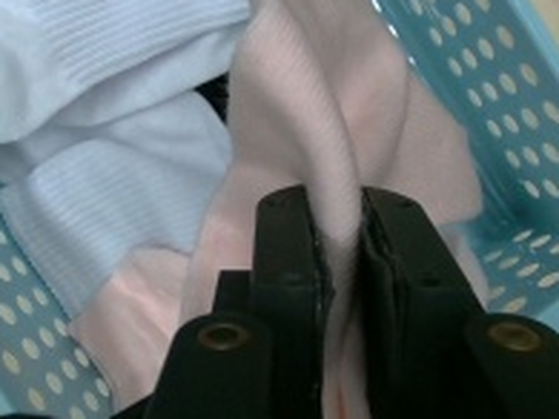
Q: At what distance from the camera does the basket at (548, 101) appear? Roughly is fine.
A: Somewhere near 21 cm.
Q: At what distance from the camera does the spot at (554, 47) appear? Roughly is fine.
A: Somewhere near 20 cm.
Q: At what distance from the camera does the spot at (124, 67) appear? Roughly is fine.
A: Somewhere near 24 cm.
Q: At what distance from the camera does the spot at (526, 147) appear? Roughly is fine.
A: Somewhere near 24 cm.
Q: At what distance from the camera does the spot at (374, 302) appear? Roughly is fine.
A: Somewhere near 9 cm.
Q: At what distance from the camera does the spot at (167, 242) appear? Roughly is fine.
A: Somewhere near 25 cm.
